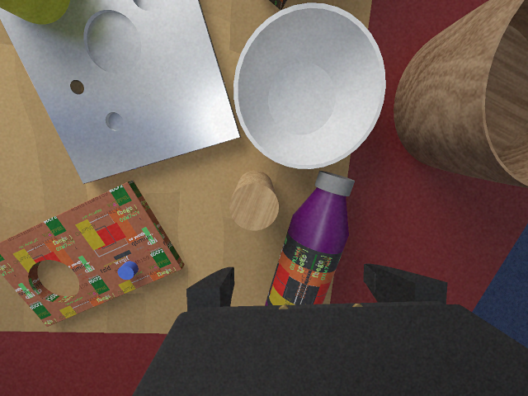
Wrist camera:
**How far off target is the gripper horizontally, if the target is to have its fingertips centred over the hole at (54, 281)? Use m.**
0.238m

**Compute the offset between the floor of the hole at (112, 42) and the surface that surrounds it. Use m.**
0.003m

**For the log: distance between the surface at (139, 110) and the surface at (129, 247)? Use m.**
0.127m

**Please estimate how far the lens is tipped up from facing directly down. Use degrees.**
15°

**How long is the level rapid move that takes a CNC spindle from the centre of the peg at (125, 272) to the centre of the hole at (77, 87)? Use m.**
0.165m

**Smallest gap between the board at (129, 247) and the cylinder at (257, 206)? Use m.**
0.084m

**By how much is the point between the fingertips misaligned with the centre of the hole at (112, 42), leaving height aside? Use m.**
0.216m

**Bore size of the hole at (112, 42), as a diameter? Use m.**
0.043m

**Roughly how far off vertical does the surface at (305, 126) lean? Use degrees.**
90°

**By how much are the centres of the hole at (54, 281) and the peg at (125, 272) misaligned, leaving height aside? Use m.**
0.079m

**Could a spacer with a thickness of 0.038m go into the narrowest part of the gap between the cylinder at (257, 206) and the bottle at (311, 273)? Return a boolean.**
False

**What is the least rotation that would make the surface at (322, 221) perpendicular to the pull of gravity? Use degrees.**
29°

